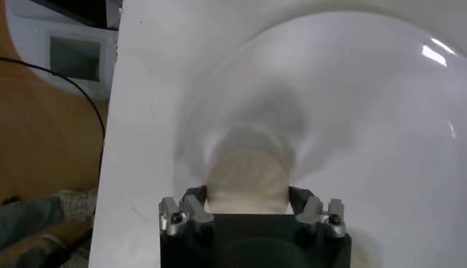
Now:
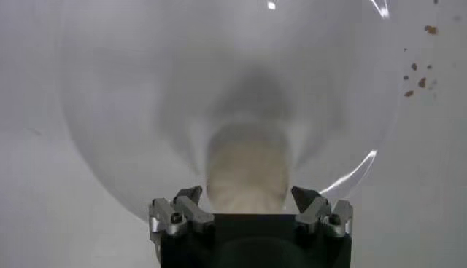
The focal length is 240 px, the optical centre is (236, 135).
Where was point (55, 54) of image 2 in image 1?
[164, 143]
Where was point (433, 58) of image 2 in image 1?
out of view
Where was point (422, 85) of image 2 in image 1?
out of view
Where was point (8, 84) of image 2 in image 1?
[122, 166]
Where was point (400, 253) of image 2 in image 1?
out of view
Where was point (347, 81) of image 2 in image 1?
[450, 195]
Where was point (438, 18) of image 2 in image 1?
out of view
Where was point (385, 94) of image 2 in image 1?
out of view
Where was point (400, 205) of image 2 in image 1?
out of view
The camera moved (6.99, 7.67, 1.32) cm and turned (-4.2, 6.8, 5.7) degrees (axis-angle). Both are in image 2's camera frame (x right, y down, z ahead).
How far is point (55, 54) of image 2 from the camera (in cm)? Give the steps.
Same point in image 1: (164, 143)
Lens distortion: small
Corrected for the turn = (164, 143) rotated by (4.2, -6.8, -5.7) degrees = (132, 134)
Parallax in y = 134 - 54 = 80 px
Pixels from centre = 134 - 135 = -1 px
Depth = (focal length * move down - pixels from centre * move ahead) / parallax = (240 * 7.67 - (-1) * 1.32) / 80 = (1840.8 - (-1.32)) / 80 = 1842.12 / 80 = 23.0 cm
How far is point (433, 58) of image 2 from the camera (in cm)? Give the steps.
Same point in image 1: out of view, so can't triangulate
Estimated depth ≈ 25.8 cm
